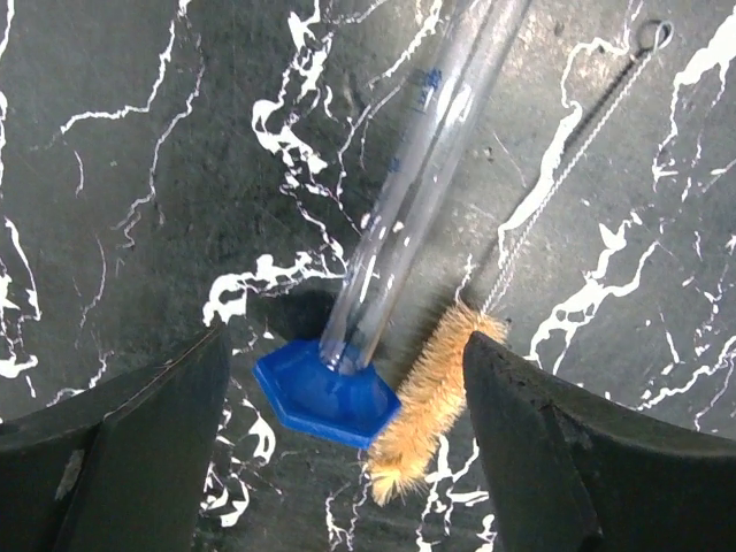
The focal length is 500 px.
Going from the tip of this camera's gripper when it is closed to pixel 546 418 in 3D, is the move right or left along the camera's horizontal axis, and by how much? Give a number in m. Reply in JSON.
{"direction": "right", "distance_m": 0.039}

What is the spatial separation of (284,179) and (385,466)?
0.411 ft

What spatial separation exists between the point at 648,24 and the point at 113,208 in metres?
0.192

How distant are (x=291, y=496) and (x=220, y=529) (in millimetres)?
47

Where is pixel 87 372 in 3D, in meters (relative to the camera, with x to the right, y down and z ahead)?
(-0.123, 0.042, 0.213)

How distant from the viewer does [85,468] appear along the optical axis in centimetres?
7.0

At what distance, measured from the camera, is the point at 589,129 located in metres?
0.173

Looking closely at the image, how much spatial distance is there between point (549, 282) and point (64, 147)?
0.613 ft

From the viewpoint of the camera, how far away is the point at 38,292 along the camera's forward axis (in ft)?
0.641

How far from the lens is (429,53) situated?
16.1 centimetres

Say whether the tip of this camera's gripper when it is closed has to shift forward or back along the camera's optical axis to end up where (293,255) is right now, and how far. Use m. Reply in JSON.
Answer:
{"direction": "forward", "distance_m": 0.042}

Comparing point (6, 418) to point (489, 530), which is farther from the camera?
point (489, 530)

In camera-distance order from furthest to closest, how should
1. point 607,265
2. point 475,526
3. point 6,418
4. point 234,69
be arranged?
point 475,526, point 6,418, point 607,265, point 234,69

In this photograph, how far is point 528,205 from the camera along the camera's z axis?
185 mm

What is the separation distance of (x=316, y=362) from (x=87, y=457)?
10.8 cm

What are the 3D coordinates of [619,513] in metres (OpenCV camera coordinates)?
(0.033, 0.031, 0.065)

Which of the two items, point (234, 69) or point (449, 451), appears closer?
point (234, 69)

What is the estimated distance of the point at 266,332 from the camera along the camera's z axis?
20.6 centimetres

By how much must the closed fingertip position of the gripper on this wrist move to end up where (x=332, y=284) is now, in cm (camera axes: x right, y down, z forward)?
(-0.7, -1.6, 4.8)

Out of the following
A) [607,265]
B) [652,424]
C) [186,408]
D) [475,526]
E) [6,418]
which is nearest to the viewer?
[652,424]

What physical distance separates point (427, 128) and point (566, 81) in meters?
0.048

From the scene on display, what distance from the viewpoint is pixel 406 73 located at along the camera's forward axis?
164mm

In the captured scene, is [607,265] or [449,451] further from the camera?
[449,451]

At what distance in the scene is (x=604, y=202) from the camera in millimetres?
185

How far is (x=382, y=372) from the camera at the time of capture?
0.706 ft

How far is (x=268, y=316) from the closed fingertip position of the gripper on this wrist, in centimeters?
6.3

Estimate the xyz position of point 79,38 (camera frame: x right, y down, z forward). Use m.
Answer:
(-0.093, -0.077, 0.156)
